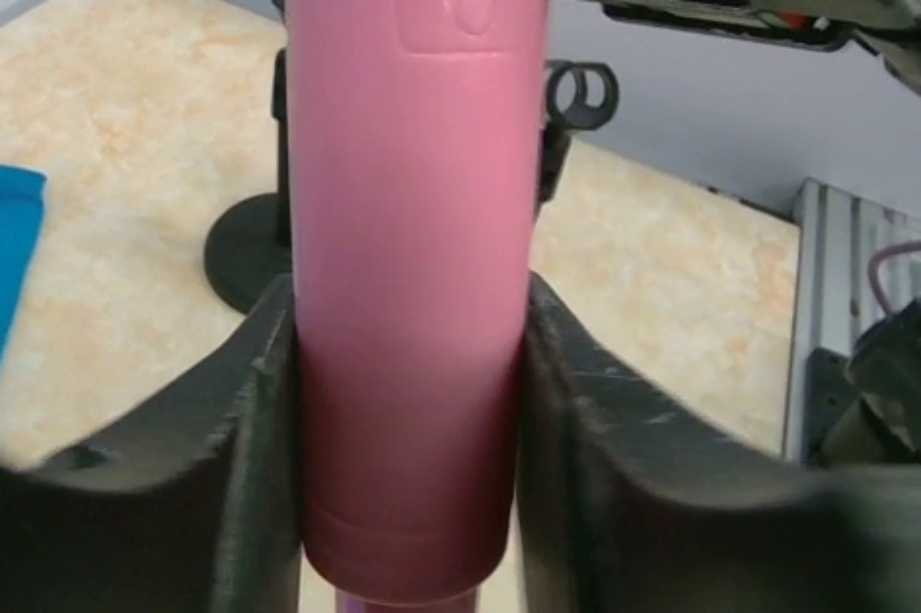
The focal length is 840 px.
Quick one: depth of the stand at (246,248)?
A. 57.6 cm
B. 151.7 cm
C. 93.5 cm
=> A
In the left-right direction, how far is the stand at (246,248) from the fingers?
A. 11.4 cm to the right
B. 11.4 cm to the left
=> B
